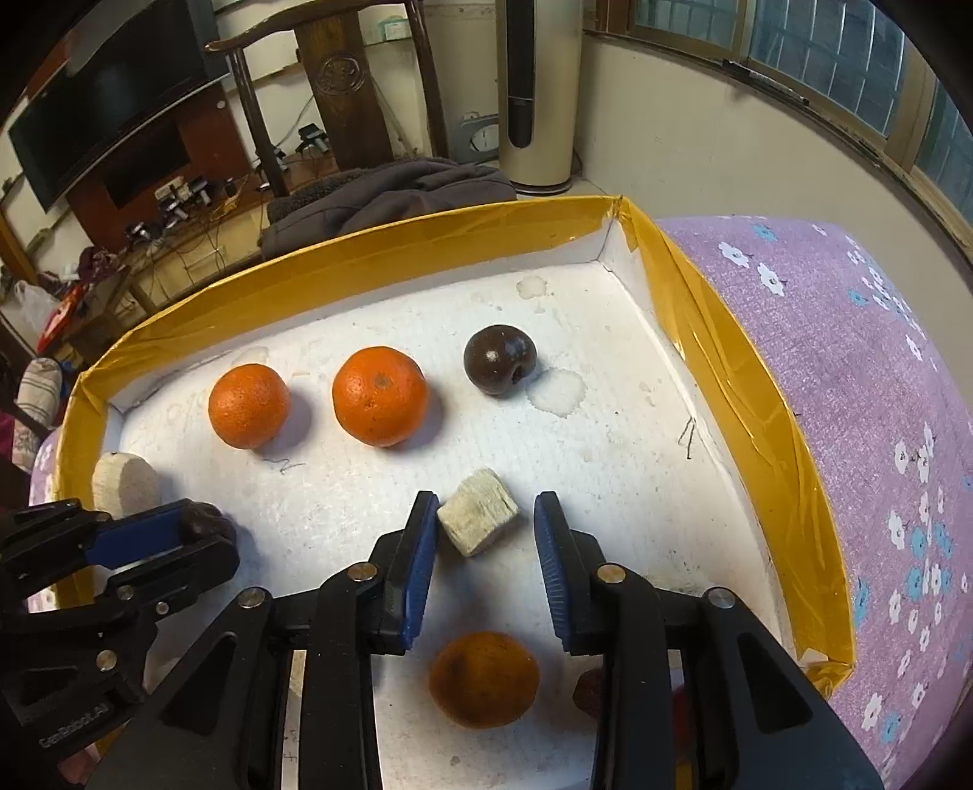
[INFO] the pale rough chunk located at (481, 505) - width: 2cm
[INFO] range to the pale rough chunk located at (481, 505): 11cm
